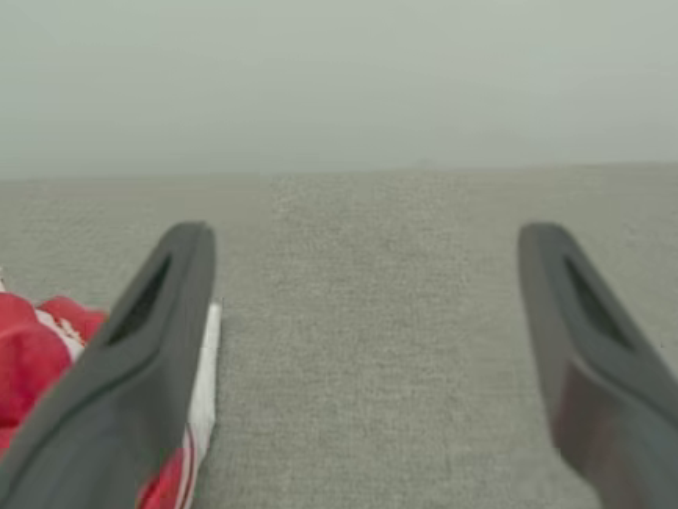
For my depth test, please say which of the spot at x=245, y=473 and the spot at x=382, y=102 is the farther object. Tell me briefly.
Answer: The spot at x=382, y=102 lies farther out.
Based on this photo, what's the distance between the spot at x=310, y=392 and the spot at x=382, y=102, in millimeters? No need to be exact. Tell me briefly.
Answer: The distance is about 367mm.
Now determine: the spot at x=251, y=398 or the spot at x=392, y=35, which is farther from the camera? Tell me briefly.
Answer: The spot at x=392, y=35 sits farther back.
Any idea how far the spot at x=396, y=465 is from the spot at x=245, y=473, in millimeters? No need to be exact. Tell me briefly.
Answer: Roughly 56mm.
Is the spot at x=440, y=199 less than 200mm from the camera?
Answer: No
